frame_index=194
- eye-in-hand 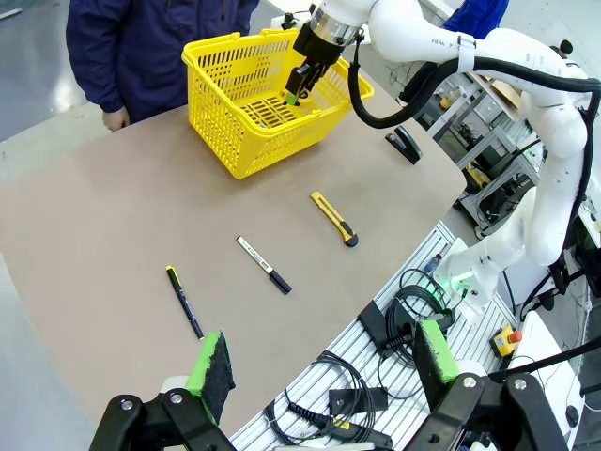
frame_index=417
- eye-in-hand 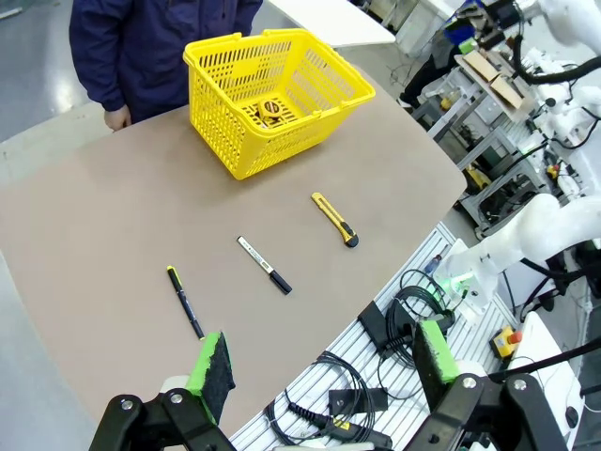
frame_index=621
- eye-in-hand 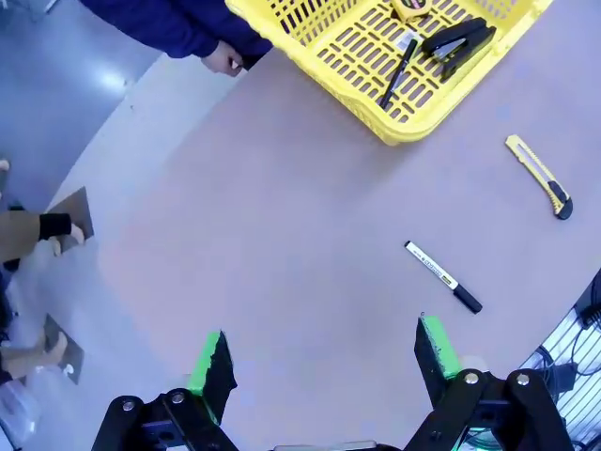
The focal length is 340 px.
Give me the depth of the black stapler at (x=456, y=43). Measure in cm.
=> 39.1
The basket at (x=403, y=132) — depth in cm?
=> 24.8
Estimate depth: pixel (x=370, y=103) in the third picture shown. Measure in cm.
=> 25.1
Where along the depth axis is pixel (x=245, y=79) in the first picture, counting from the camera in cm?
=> 73.2
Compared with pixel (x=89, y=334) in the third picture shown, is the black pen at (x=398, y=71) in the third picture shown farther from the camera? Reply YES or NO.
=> NO
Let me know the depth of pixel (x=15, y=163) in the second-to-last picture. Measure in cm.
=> 128.9
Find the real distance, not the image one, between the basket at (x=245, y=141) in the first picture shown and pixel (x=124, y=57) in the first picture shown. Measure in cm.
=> 45.9
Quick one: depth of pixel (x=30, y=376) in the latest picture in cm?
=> 167.1
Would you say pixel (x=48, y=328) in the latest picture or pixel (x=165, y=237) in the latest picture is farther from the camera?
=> pixel (x=48, y=328) in the latest picture
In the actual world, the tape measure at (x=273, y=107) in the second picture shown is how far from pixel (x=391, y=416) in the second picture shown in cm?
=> 80.7
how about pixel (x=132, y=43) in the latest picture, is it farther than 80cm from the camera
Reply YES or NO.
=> YES
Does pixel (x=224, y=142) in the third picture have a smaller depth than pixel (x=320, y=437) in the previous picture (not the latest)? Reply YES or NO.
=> YES
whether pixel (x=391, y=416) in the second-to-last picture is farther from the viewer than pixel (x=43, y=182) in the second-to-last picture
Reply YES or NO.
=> YES
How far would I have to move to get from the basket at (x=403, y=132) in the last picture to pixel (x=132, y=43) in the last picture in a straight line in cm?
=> 196.5
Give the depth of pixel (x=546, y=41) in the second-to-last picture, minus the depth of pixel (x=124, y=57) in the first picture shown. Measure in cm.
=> 195.3
